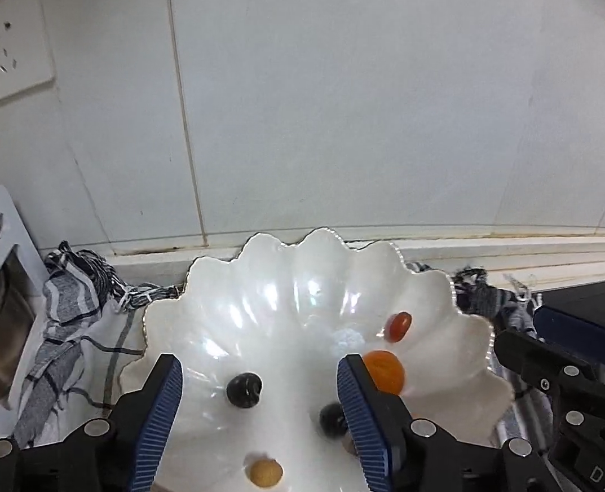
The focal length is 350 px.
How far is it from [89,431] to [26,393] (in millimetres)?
254

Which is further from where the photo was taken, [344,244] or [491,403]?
[344,244]

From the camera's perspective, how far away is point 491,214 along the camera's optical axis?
36.9 centimetres

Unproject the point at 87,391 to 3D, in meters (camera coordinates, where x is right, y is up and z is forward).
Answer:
(-0.185, -0.125, 0.240)

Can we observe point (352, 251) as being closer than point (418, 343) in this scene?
No

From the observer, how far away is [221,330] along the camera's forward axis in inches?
11.21

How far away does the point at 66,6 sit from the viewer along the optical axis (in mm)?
172

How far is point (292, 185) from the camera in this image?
316 mm

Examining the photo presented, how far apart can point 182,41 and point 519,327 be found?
38.8 centimetres

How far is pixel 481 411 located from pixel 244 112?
29.5 cm

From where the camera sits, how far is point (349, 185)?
324mm

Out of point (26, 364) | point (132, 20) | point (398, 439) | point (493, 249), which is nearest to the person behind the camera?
point (398, 439)

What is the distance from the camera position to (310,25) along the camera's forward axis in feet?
0.74

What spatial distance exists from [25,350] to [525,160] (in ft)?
1.84

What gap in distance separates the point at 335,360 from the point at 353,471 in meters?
0.10

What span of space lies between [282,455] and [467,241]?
30.5 cm

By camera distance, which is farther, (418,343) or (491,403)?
(418,343)

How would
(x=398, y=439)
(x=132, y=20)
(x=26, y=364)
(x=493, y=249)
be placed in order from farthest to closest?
(x=493, y=249) → (x=26, y=364) → (x=132, y=20) → (x=398, y=439)

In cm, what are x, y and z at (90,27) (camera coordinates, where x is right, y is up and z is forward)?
(-15.4, 17.4, 19.1)

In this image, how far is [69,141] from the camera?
24.6 cm

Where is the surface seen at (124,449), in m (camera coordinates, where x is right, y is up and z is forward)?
(-0.041, -0.048, 0.063)

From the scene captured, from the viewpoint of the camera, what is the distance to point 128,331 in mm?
308

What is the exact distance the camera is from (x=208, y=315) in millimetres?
281
